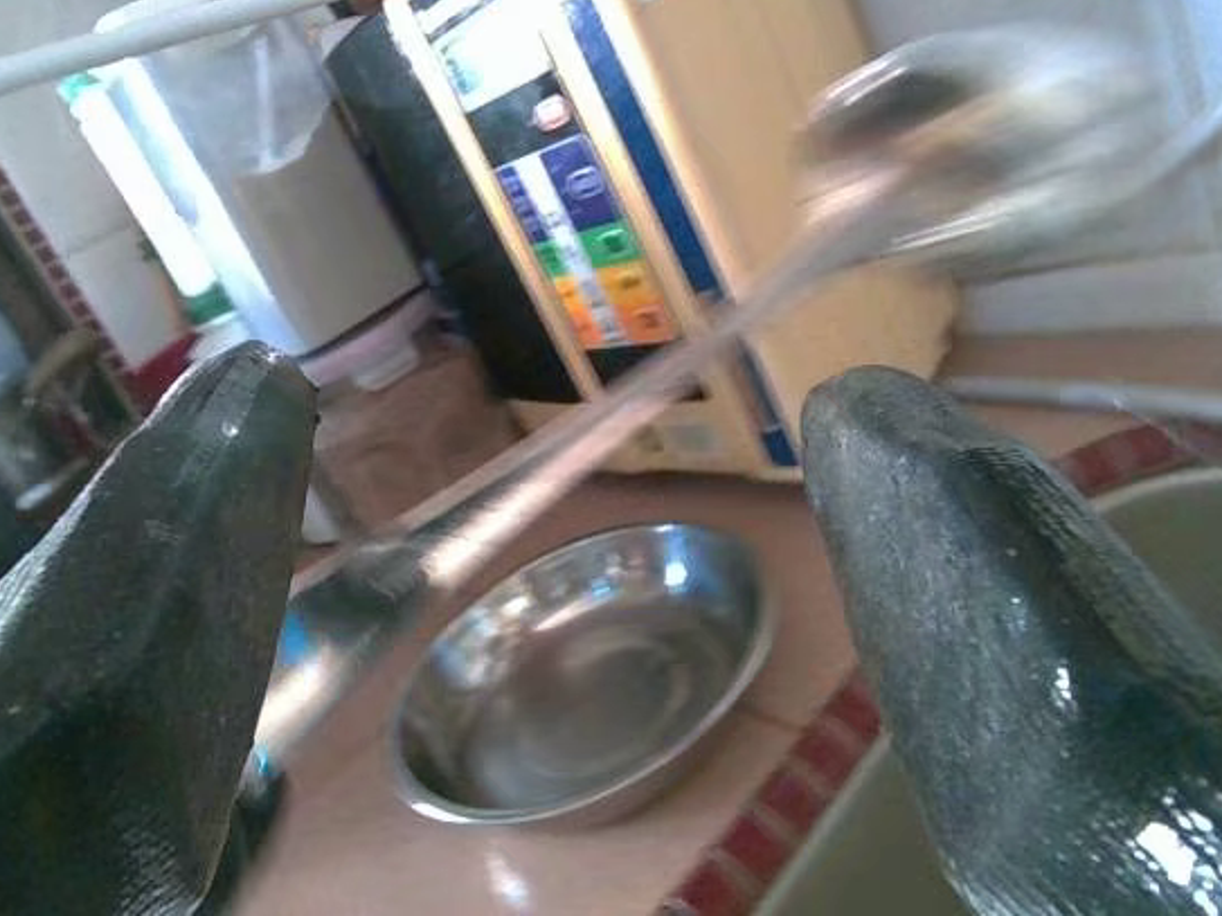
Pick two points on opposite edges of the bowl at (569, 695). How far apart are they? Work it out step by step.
Real size ~ 16.1 cm
Opposite edges: (418, 812), (753, 554)
Size in pixels = sqrt((753 - 418)**2 + (812 - 554)**2) = 423 px
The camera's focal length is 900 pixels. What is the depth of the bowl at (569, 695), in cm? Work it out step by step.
Depth = focal length * real size / size in pixels = 900 * 16.1 / 423 = 34.3 cm
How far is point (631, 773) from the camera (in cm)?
28.9
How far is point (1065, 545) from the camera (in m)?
0.06
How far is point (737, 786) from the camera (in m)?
0.29
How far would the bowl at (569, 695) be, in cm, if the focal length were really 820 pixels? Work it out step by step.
Depth = focal length * real size / size in pixels = 820 * 16.1 / 423 = 31.2 cm
